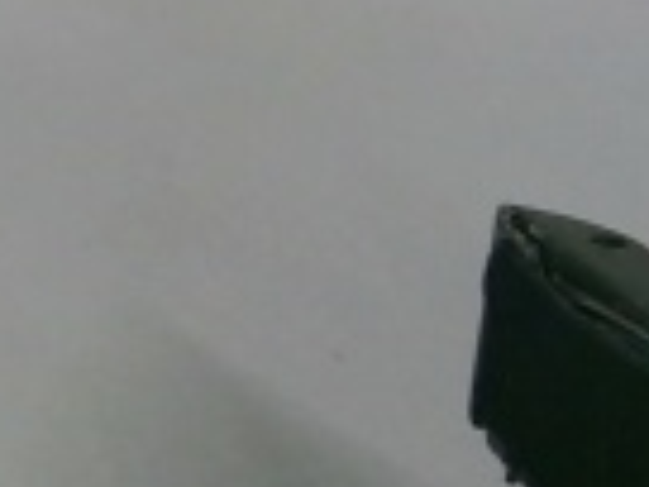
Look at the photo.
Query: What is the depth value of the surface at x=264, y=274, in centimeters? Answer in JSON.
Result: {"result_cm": 15.0}
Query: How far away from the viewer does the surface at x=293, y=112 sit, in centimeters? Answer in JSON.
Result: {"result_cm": 16.5}
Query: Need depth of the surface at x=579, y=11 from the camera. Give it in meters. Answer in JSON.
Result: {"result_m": 0.184}
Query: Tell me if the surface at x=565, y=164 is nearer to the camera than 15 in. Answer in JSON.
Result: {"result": true}
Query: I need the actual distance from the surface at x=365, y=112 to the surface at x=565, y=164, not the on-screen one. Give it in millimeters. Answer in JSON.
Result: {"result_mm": 30}
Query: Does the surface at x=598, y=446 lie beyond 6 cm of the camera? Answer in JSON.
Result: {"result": true}
